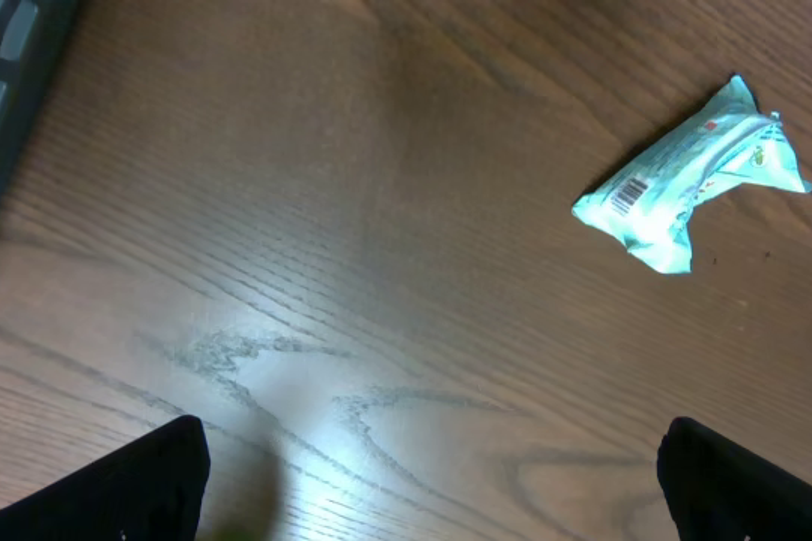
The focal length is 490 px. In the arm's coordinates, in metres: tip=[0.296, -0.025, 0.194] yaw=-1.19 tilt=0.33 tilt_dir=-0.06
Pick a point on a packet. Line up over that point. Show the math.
Packet: pixel (727, 149)
Spot straight below the gripper: (381, 273)
Error right in the picture ≈ 0.183 m
Error up in the picture ≈ 0.075 m
Picture right, in the arm's axes = (cos(yaw), sin(yaw)) = (cos(-1.19), sin(-1.19)) = (0.372, -0.928)
Picture up, in the arm's axes = (-sin(yaw), cos(yaw)) = (0.928, 0.372)
Move = error right · picture right + error up · picture up = 0.183 · (0.372, -0.928) + 0.075 · (0.928, 0.372) = (0.138, -0.142) m
Target = tip + move = (0.296, -0.025) + (0.138, -0.142) = (0.434, -0.167) m
Length of the move = √(0.138² + (-0.142)²) = 0.198 m
Lined up already (within 0.02 m)? 0.198 ≥ 0.02, so no
